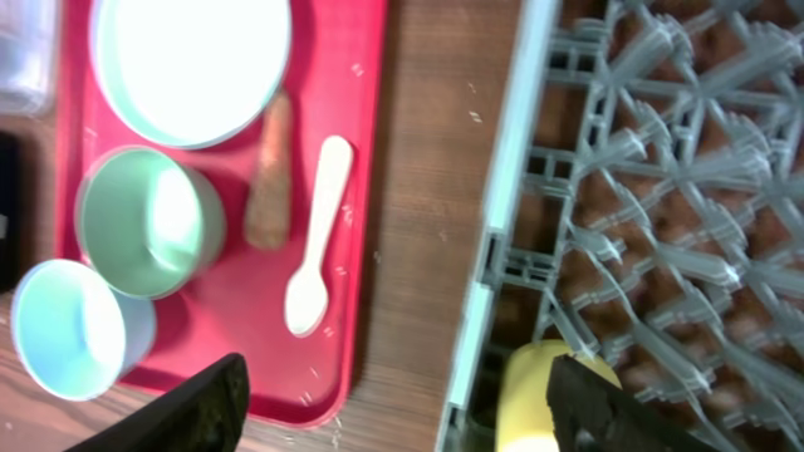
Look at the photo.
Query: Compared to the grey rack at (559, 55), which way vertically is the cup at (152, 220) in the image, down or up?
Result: Down
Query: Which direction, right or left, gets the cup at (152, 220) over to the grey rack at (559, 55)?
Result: Right
